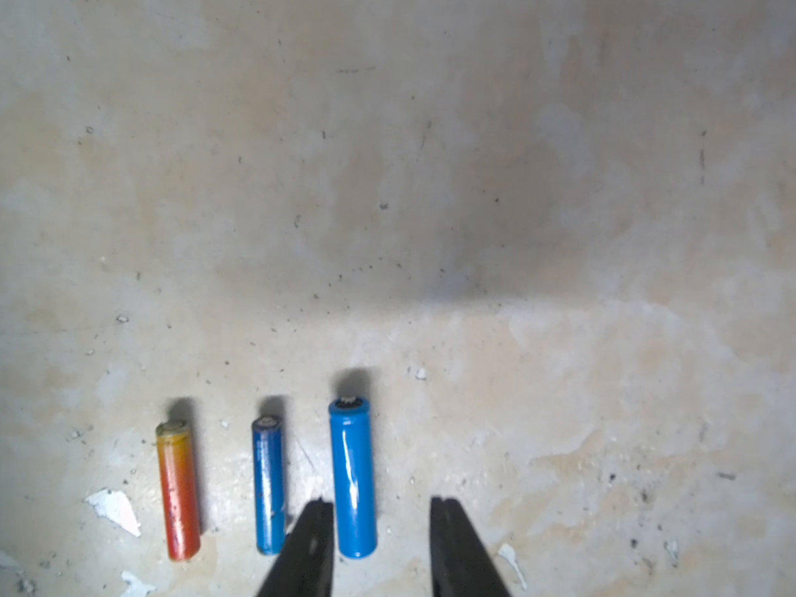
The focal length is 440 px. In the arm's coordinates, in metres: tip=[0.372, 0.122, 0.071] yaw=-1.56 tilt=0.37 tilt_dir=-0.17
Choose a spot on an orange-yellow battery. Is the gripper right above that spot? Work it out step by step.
Orange-yellow battery: at (174, 440)
Where the gripper would land: (354, 431)
Error right in the picture: about -0.057 m
Error up in the picture: about -0.002 m
Picture right, in the arm's axes = (cos(yaw), sin(yaw)) = (cos(-1.56), sin(-1.56)) = (0.011, -1.000)
Picture up, in the arm's axes = (-sin(yaw), cos(yaw)) = (1.000, 0.011)
Move = error right * picture right + error up * picture up = -0.057 * (0.011, -1.000) + (-0.002) * (1.000, 0.011) = (-0.003, 0.057) m
Target = tip + move = (0.372, 0.122) + (-0.003, 0.057) = (0.369, 0.179) m
Distance to move = sqrt((-0.003)^2 + 0.057^2) = 0.057 m
Lined up (within 0.02 m)? 0.057 >= 0.02, so no
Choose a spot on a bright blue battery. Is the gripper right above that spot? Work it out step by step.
Bright blue battery: at (348, 410)
Where the gripper would land: (354, 431)
Error right in the picture: about -0.002 m
Error up in the picture: about 0.006 m
Picture right, in the arm's axes = (cos(yaw), sin(yaw)) = (cos(-1.56), sin(-1.56)) = (0.011, -1.000)
Picture up, in the arm's axes = (-sin(yaw), cos(yaw)) = (1.000, 0.011)
Move = error right * picture right + error up * picture up = -0.002 * (0.011, -1.000) + 0.006 * (1.000, 0.011) = (0.006, 0.002) m
Target = tip + move = (0.372, 0.122) + (0.006, 0.002) = (0.378, 0.124) m
Distance to move = sqrt(0.006^2 + 0.002^2) = 0.006 m
Lined up (within 0.02 m)? 0.006 < 0.02, so yes
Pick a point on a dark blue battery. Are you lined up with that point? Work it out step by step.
Dark blue battery: at (265, 428)
Where the gripper would land: (354, 431)
Error right in the picture: about -0.028 m
Error up in the picture: about -0.001 m
Picture right, in the arm's axes = (cos(yaw), sin(yaw)) = (cos(-1.56), sin(-1.56)) = (0.011, -1.000)
Picture up, in the arm's axes = (-sin(yaw), cos(yaw)) = (1.000, 0.011)
Move = error right * picture right + error up * picture up = -0.028 * (0.011, -1.000) + (-0.001) * (1.000, 0.011) = (-0.001, 0.028) m
Target = tip + move = (0.372, 0.122) + (-0.001, 0.028) = (0.371, 0.150) m
Distance to move = sqrt((-0.001)^2 + 0.028^2) = 0.028 m
Lined up (within 0.02 m)? 0.028 >= 0.02, so no
